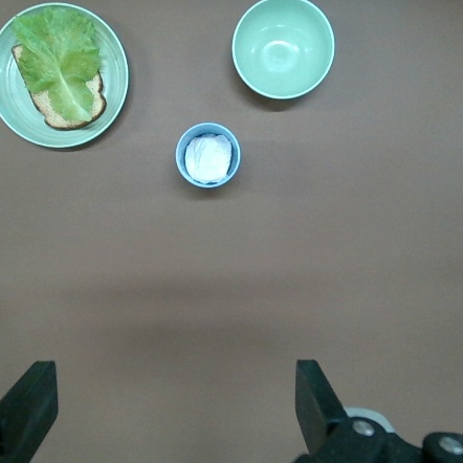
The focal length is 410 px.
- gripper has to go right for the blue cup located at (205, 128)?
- yes
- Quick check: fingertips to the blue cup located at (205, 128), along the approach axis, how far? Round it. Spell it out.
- thirty-nine centimetres
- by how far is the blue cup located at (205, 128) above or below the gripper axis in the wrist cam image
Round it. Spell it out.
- fourteen centimetres up
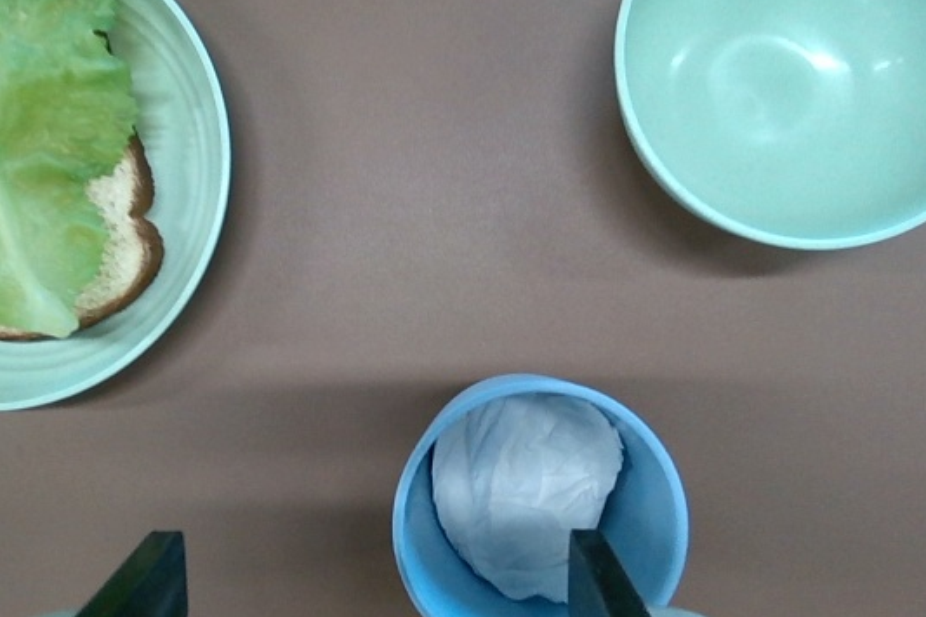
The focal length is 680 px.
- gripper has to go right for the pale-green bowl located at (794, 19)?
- yes
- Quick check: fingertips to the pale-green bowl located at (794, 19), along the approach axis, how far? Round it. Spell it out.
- eleven centimetres
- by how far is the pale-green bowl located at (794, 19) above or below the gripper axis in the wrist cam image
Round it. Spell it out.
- sixteen centimetres up
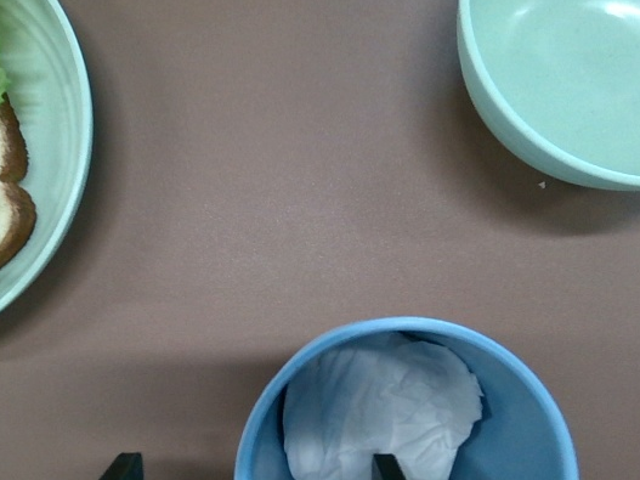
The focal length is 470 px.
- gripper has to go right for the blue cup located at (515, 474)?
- yes
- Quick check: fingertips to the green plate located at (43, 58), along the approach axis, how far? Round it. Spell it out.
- seven centimetres
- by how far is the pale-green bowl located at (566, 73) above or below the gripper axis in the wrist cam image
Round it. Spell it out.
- fifteen centimetres up
